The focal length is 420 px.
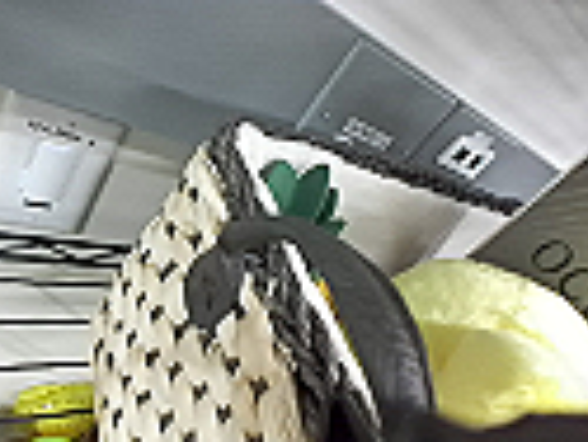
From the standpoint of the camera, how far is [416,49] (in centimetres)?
38.1

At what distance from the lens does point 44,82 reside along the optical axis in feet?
0.796

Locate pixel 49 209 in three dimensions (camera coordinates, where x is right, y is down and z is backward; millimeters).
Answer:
(-205, -10, -347)

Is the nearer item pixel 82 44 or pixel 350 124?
pixel 82 44

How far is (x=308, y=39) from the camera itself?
28.4 centimetres

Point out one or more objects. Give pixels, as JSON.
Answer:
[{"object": "basket", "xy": [166, 355]}]

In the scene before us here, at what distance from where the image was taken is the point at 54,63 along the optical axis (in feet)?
0.779

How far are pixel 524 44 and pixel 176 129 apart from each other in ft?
1.152

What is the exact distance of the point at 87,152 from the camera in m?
0.326

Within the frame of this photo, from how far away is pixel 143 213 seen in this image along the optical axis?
39.0cm

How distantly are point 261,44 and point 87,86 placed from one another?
11.1 centimetres

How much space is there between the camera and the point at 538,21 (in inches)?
16.07

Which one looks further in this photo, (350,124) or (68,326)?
(68,326)

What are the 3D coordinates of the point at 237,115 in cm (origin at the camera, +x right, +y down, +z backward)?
(-4.1, -7.6, -30.3)

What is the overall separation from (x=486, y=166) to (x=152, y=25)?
0.361 m

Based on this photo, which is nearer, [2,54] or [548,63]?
[2,54]

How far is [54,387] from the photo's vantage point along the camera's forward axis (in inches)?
20.98
